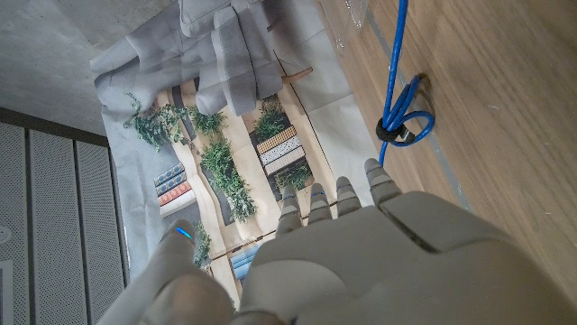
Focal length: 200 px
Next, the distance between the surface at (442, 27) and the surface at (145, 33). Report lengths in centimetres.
The distance is about 106.6 centimetres.
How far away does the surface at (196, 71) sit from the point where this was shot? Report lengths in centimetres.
It's about 73.1 centimetres away.
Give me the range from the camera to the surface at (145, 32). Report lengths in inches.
About 33.4 inches from the camera.
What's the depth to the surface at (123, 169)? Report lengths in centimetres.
About 79.7 centimetres.
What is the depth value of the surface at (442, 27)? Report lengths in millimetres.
The depth is 188 millimetres.
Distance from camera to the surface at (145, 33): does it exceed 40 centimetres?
yes
